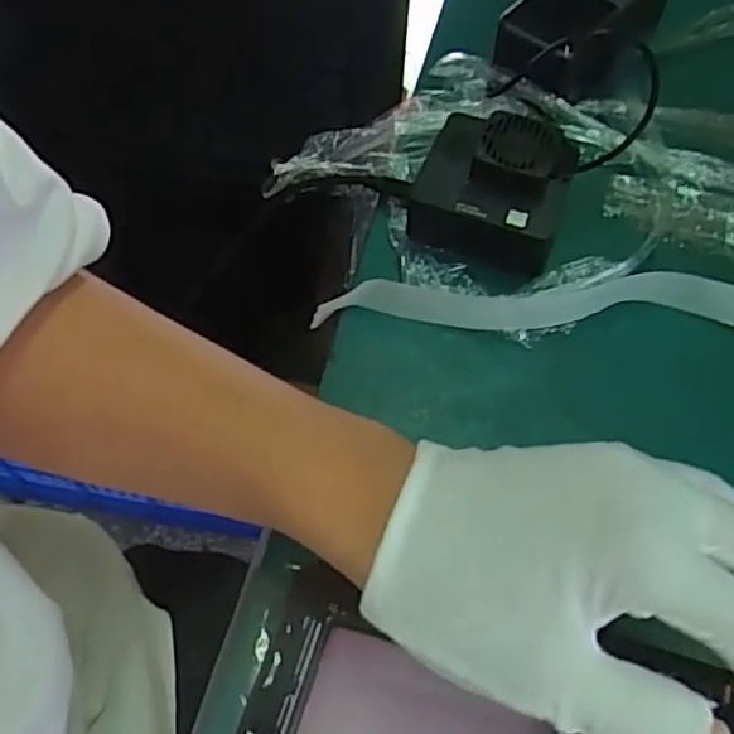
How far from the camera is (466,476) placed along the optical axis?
246 millimetres

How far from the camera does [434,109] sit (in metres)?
0.457

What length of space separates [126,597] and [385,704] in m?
0.190

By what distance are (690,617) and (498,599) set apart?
2.18 inches

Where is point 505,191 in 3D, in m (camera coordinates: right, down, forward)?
(0.071, -0.091, 0.395)

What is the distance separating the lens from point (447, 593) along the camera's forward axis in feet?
0.730

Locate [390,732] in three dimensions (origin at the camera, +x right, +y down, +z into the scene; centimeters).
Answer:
(0.8, 13.0, 27.4)

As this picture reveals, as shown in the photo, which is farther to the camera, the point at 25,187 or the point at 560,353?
the point at 560,353

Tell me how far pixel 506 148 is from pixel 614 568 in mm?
259

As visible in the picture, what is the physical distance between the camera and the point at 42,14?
78.3 cm

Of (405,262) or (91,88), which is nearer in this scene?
(405,262)

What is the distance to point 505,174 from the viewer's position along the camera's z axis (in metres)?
0.397

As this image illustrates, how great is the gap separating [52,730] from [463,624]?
182 millimetres

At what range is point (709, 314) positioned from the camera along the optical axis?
1.318 ft

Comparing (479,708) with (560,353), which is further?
(560,353)

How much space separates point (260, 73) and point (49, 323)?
0.734 meters

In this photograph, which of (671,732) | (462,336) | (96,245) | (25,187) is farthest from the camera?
(462,336)

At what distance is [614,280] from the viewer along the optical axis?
38.7 centimetres

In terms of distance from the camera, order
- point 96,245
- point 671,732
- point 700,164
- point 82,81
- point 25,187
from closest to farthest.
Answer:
point 671,732 → point 25,187 → point 96,245 → point 700,164 → point 82,81

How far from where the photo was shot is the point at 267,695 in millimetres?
276

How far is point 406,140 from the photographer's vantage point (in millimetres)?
455

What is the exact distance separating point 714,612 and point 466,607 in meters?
0.071

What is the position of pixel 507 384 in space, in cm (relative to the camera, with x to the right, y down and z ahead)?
(7.1, 0.9, 38.8)
